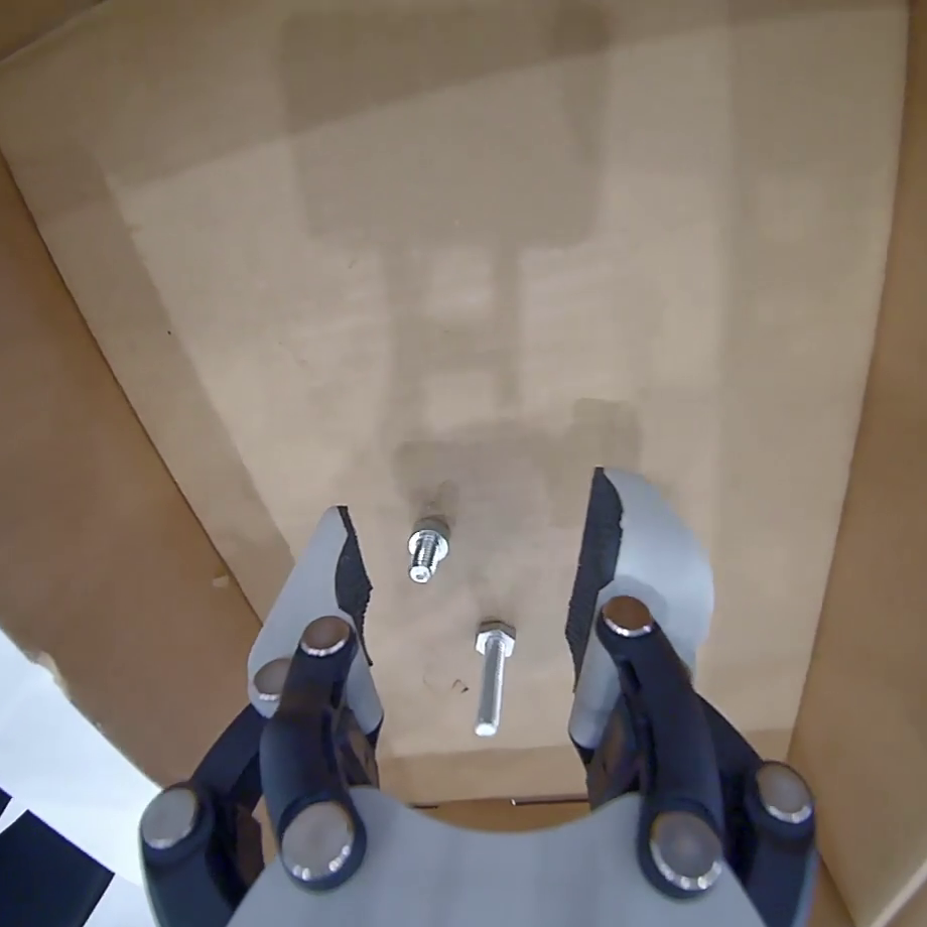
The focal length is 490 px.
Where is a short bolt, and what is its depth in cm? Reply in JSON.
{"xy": [426, 553], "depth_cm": 15.1}
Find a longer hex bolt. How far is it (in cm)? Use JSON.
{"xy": [492, 678], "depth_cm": 16.5}
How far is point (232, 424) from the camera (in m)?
0.141
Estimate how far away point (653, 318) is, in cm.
11.9
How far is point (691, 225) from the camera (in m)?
0.107
